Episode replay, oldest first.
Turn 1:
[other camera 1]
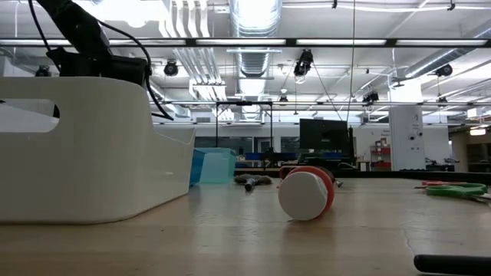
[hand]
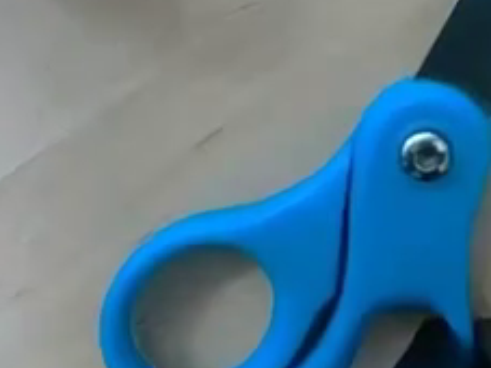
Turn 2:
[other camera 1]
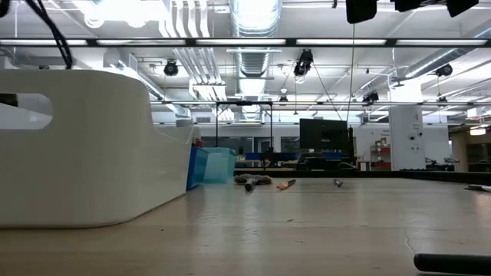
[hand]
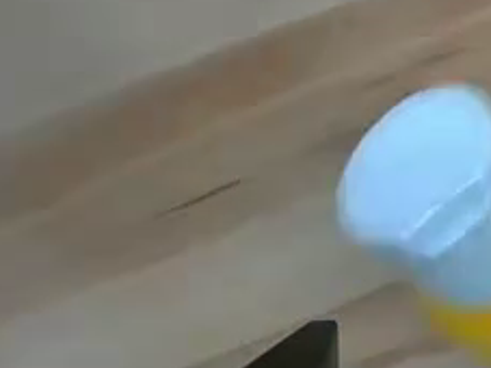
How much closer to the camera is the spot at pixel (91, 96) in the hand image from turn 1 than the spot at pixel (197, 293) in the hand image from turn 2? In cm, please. 4 centimetres
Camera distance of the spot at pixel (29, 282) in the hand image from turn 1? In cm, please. 11 centimetres
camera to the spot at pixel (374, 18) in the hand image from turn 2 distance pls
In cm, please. 10 centimetres
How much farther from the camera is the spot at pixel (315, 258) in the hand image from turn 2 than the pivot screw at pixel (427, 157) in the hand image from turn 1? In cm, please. 5 centimetres
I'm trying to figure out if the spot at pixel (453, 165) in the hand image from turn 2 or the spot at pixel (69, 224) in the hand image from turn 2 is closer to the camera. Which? the spot at pixel (453, 165) in the hand image from turn 2
